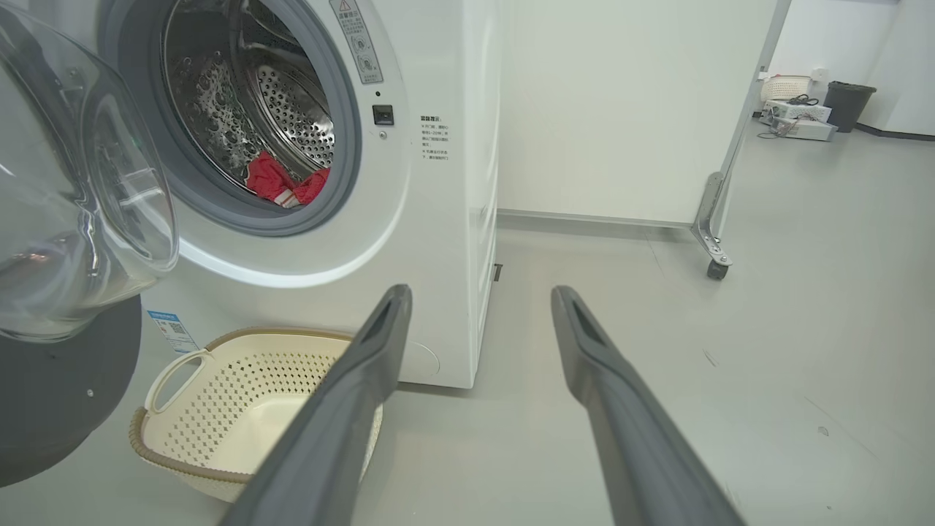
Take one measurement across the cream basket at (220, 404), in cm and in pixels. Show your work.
Real size ≈ 21.5 cm
Endpoints: (171, 471), (277, 328)
Size in the image = sqrt((277 - 171)^2 + (471 - 328)^2) = 178 px
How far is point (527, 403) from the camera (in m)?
0.579
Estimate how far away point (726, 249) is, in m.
0.989
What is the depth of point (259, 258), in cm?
50.0
